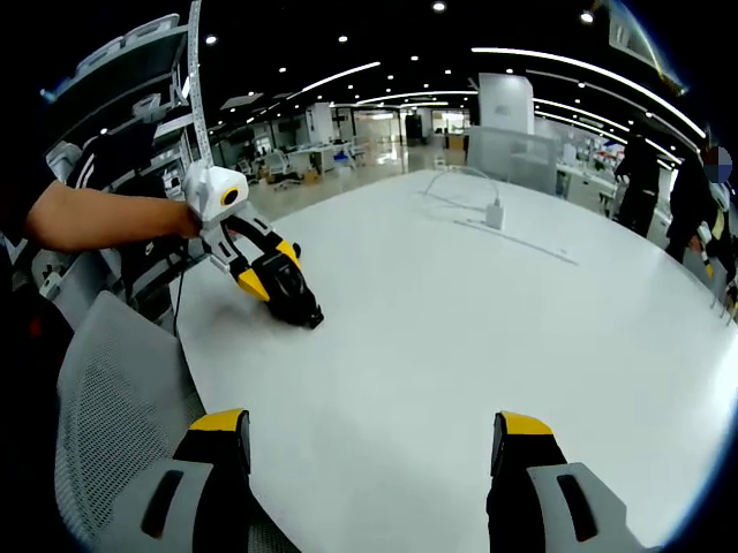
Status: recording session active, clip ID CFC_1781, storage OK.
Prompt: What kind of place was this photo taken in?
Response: It looks like a large open-plan office or workspace with a dark ceiling.

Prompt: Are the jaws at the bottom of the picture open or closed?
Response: They are open, with a wide gap between them.

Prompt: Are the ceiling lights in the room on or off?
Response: Switched on

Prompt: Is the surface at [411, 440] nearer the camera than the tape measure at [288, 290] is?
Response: Yep

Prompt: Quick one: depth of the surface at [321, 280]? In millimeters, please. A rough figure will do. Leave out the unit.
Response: 377

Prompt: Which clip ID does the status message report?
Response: The status message reports clip ID CFC_1781.

